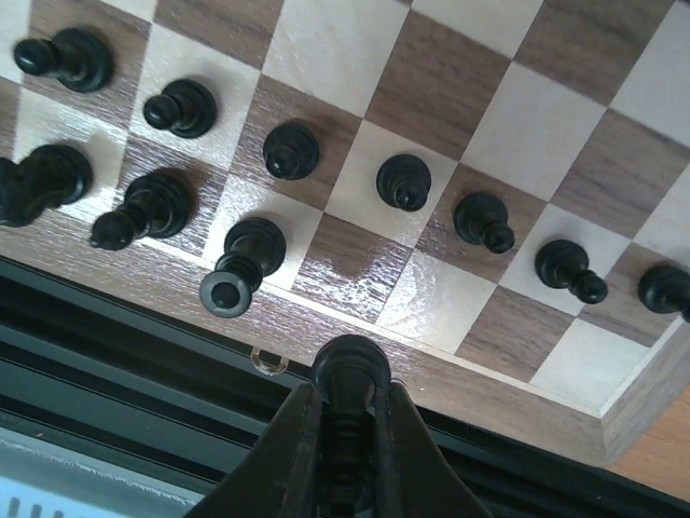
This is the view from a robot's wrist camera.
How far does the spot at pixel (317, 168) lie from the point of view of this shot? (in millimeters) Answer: Looks like 125 millimeters.
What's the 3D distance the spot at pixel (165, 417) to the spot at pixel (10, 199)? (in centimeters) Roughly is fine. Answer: It's about 13 centimeters.
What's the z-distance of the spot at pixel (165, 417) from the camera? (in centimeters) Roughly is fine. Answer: That's 19 centimeters.
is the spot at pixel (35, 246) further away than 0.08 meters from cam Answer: Yes.
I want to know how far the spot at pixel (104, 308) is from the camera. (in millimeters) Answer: Looks like 193 millimeters.
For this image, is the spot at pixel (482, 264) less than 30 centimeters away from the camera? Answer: Yes.
